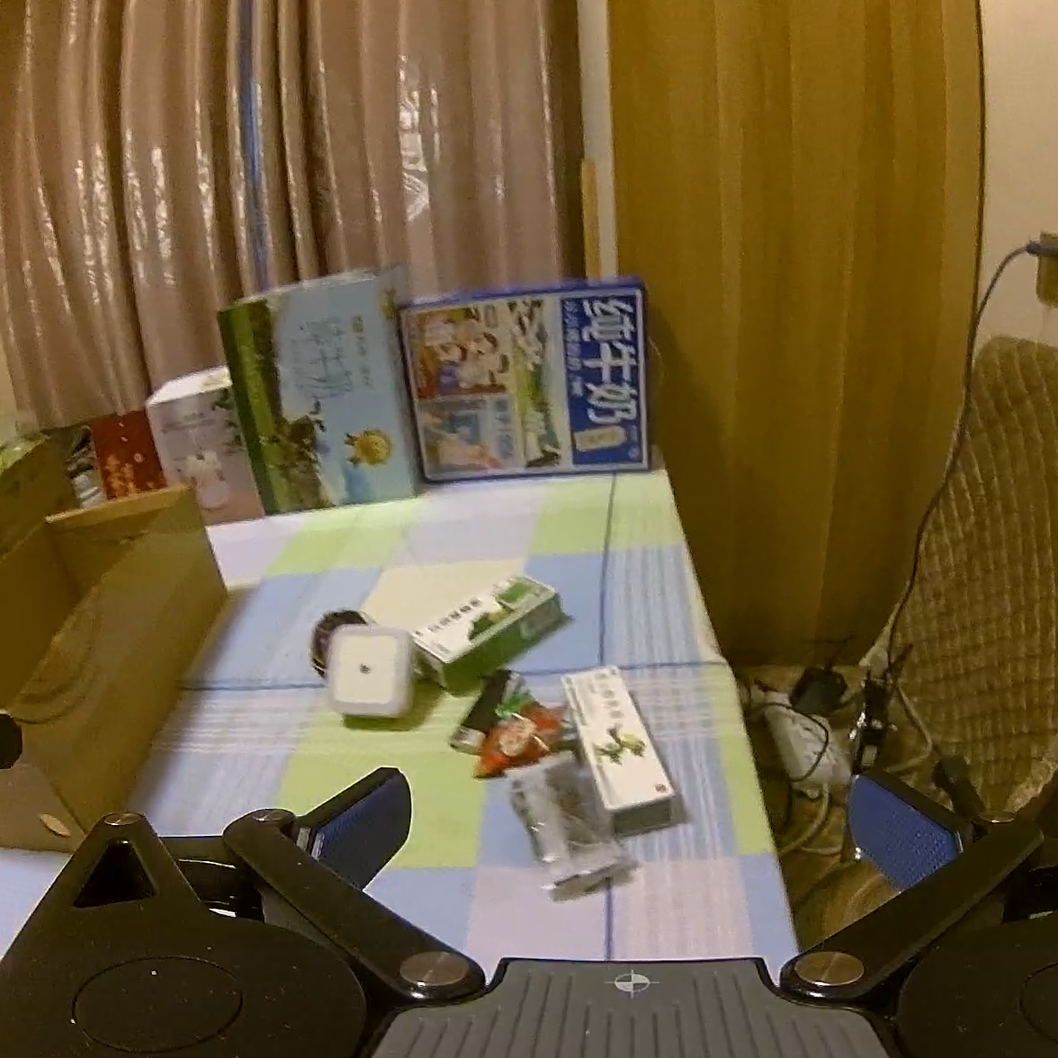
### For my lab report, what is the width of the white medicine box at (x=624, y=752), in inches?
It's about 1.7 in across.

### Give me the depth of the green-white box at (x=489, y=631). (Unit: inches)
Around 19.4 in.

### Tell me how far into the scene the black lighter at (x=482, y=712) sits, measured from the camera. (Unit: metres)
I'd estimate 0.457 m.

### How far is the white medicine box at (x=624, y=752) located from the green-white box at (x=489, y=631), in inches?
Straight line: 6.2 in.

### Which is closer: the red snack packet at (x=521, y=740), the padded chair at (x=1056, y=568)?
It's the red snack packet.

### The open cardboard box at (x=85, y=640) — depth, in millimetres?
About 354 mm.

